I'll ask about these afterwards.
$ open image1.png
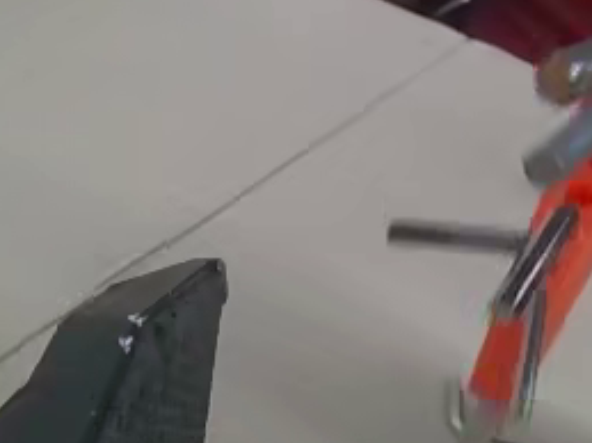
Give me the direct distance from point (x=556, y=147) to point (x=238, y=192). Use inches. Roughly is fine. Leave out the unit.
11

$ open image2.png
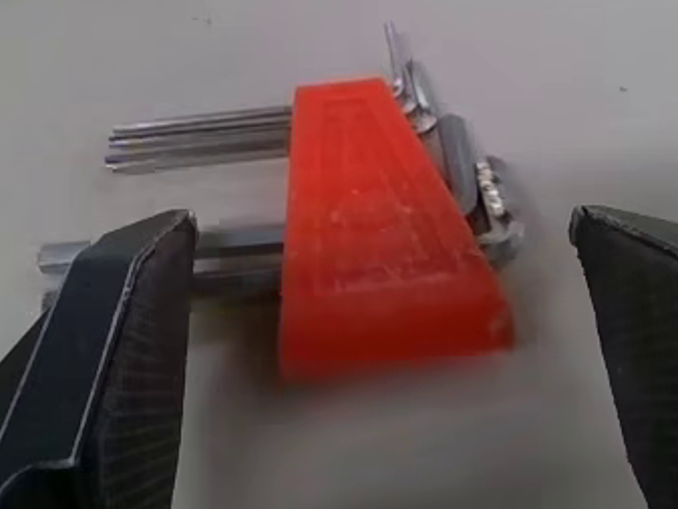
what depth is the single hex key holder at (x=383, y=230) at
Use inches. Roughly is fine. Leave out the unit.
4

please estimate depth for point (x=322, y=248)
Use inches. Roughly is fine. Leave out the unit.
4

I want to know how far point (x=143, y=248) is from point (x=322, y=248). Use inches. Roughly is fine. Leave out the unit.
1

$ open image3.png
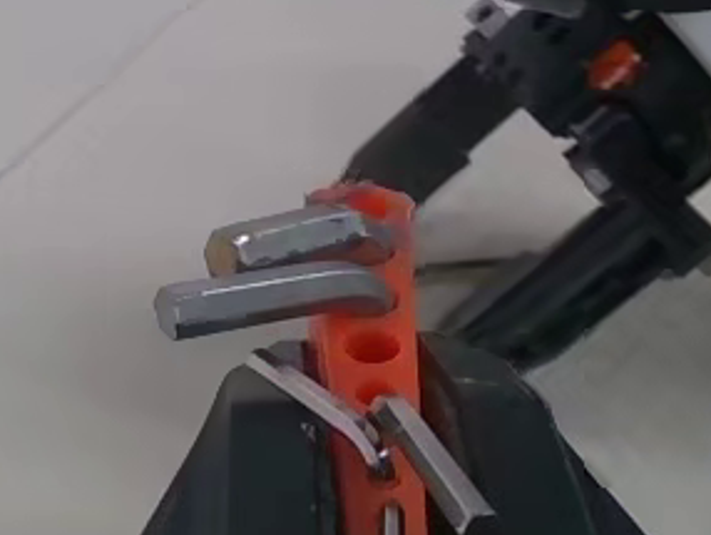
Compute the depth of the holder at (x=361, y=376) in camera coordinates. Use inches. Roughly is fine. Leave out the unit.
3

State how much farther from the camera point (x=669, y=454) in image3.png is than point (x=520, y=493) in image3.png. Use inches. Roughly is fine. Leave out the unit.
6

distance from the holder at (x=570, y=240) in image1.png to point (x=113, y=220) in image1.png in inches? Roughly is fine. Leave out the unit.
10

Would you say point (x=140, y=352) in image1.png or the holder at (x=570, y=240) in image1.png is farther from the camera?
holder at (x=570, y=240) in image1.png

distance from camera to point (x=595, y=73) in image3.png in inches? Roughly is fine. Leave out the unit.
9

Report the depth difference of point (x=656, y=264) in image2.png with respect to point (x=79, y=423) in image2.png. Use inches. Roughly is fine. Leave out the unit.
1

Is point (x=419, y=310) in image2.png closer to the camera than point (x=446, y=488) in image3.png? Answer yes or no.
No

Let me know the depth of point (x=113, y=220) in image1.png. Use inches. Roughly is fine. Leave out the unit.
14

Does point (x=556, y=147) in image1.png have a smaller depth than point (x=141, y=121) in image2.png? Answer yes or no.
Yes

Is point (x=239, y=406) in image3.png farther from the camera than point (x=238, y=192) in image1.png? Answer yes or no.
No

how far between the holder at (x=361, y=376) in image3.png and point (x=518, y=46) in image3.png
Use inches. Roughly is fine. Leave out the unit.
6

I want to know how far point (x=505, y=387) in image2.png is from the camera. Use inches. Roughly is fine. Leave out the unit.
4

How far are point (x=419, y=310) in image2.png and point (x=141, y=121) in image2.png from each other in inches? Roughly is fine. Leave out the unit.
2

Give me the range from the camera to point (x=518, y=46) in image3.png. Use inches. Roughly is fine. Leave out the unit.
9

